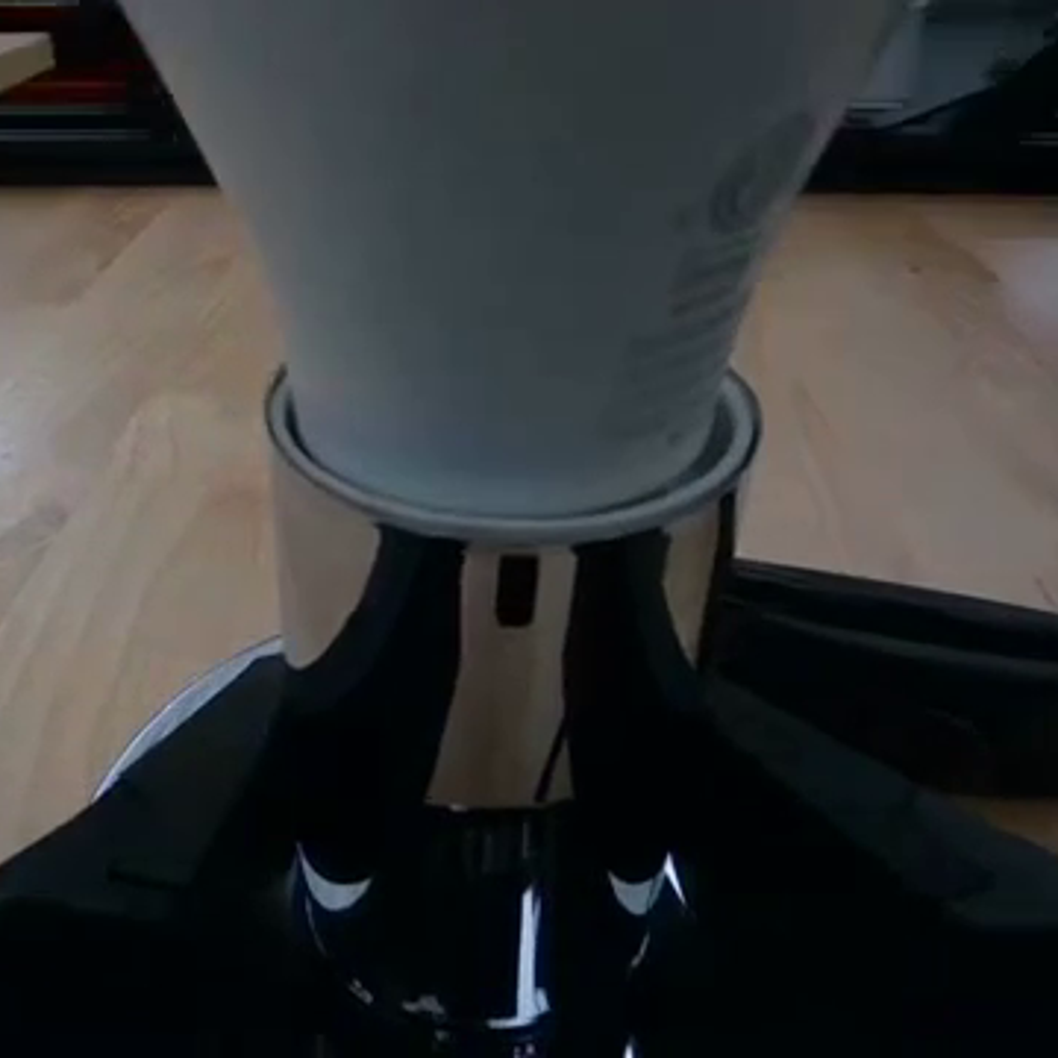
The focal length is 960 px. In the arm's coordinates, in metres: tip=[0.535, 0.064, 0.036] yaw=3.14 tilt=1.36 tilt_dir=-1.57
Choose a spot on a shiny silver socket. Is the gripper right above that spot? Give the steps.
Shiny silver socket: pixel (504, 630)
Spot straight below the gripper: (469, 917)
Offset right in the picture ≈ -0.001 m
Offset up in the picture ≈ -0.022 m (measured parallel to the ground, though from here the point appears above the landing spot)
Picture right, in the arm's axes = (cos(yaw), sin(yaw)) = (cos(3.14), sin(3.14)) = (-1.000, 0.002)
Picture up, in the arm's axes = (-sin(yaw), cos(yaw)) = (-0.002, -1.000)
Move = offset right × picture right + offset up × picture up = -0.001 × (-1.000, 0.002) + (-0.022) × (-0.002, -1.000) = (0.001, 0.022) m
New position = tip + move = (0.535, 0.064) + (0.001, 0.022) = (0.536, 0.086) m
Distance to move = √(0.001² + 0.022²) = 0.022 m
Lined up (within 0.02 m)? 0.022 ≥ 0.02, so no
